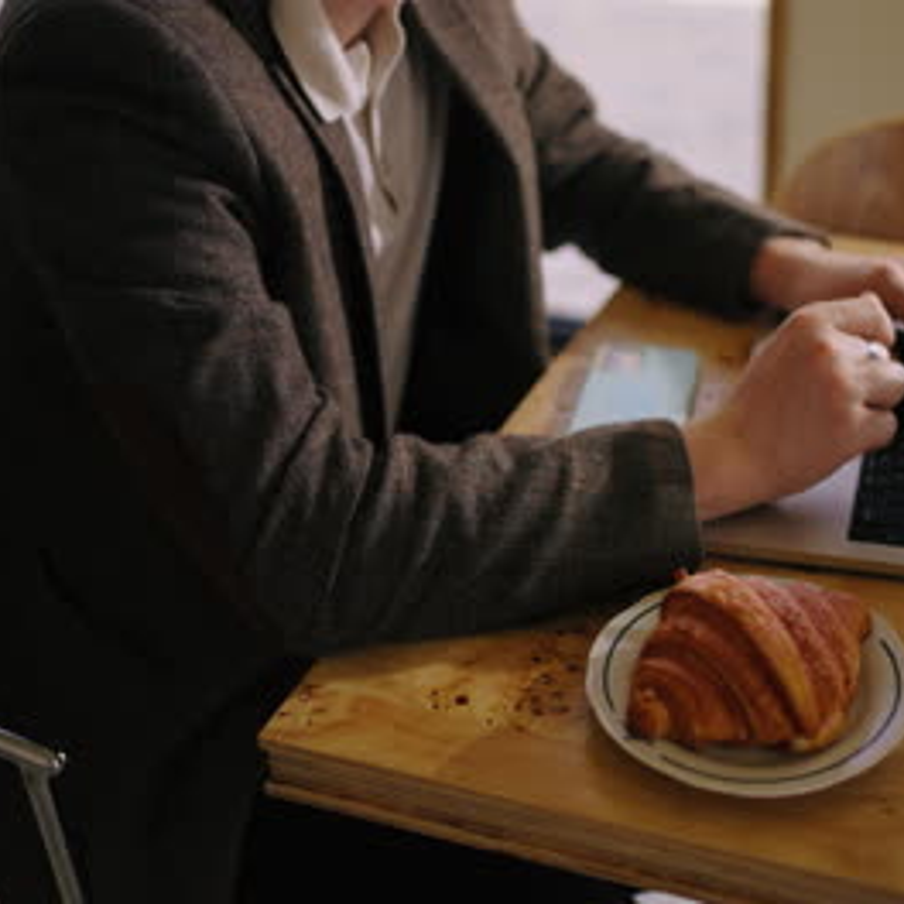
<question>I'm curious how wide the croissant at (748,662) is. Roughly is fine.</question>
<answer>12 cm</answer>
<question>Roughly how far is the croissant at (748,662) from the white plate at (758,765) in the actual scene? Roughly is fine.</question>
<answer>5 cm</answer>
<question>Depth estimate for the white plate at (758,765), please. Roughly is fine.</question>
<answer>112 cm</answer>
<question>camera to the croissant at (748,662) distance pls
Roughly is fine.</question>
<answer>112 cm</answer>
